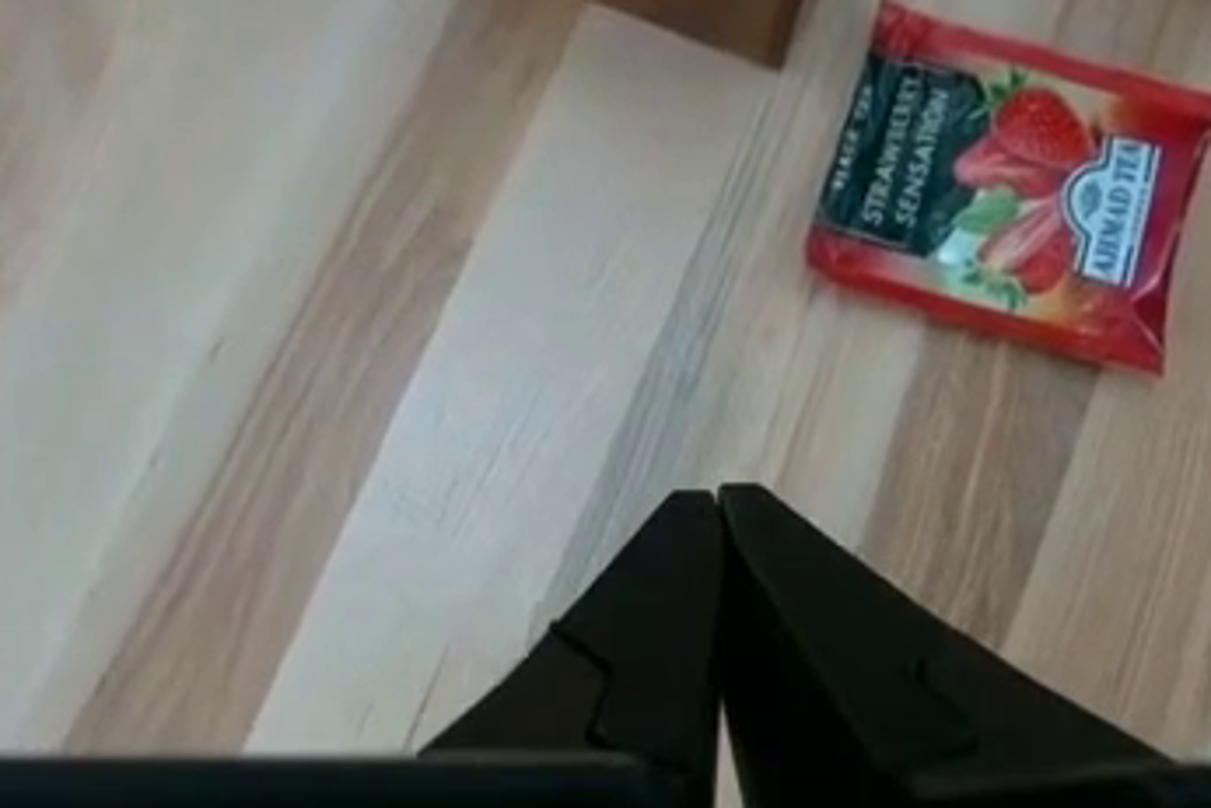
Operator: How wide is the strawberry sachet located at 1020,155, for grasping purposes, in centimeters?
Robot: Just about 7.1 cm.
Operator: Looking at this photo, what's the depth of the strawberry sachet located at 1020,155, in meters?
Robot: Somewhere near 0.238 m.
